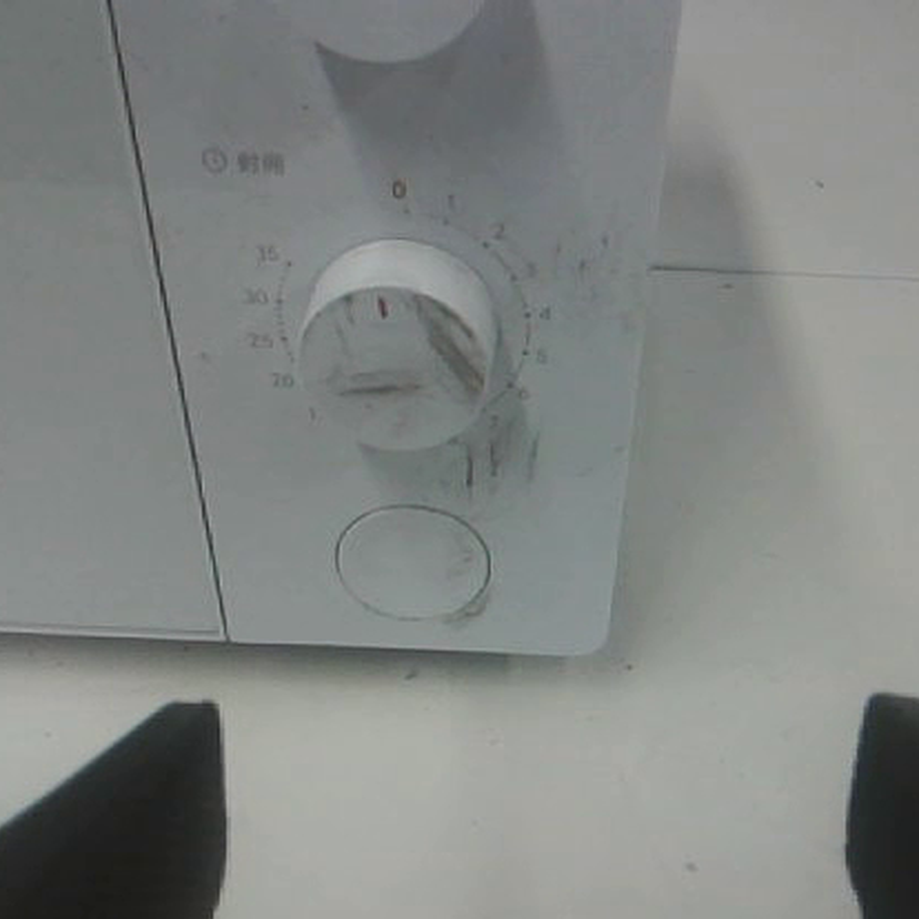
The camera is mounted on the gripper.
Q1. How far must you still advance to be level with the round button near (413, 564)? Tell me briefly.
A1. About 13.1 centimeters, forward only.

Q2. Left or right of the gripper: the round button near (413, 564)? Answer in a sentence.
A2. I'm going with left.

